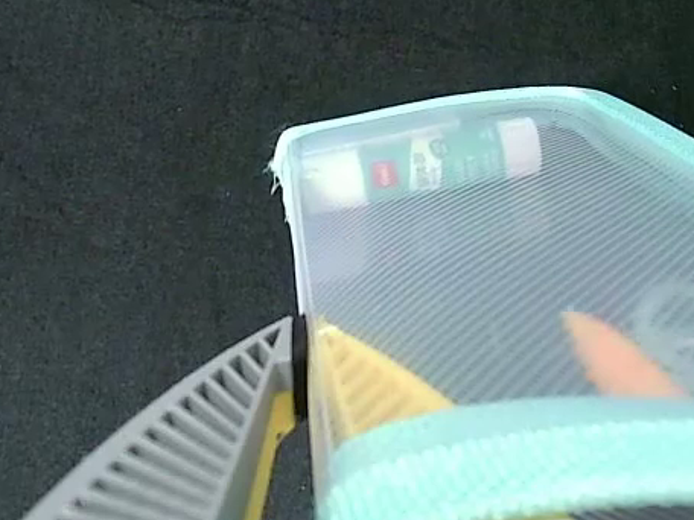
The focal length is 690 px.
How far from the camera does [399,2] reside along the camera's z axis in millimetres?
256

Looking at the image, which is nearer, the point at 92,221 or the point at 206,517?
the point at 206,517

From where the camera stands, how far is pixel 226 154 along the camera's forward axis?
263 mm

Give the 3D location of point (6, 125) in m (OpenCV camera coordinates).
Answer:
(-0.131, -0.052, 0.265)

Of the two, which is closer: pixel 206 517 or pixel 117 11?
pixel 206 517

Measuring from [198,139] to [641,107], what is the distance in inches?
6.56

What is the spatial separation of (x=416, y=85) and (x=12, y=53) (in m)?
0.155

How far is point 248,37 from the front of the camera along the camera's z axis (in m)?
0.259

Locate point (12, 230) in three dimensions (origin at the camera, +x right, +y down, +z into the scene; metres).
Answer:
(-0.130, -0.012, 0.269)

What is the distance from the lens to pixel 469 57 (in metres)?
0.257

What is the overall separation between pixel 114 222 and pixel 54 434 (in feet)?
0.288

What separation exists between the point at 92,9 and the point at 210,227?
0.094 meters

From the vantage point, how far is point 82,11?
0.259m

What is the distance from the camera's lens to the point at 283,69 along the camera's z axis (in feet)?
0.851

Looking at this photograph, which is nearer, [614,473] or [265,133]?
[614,473]

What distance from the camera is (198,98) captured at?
0.261 m

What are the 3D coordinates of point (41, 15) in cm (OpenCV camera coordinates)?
(-11.6, -9.3, 26.0)

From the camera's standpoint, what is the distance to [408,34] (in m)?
0.257

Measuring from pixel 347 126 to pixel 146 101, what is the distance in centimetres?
7.8

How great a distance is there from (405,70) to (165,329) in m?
0.136

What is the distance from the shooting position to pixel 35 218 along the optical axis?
0.269 metres
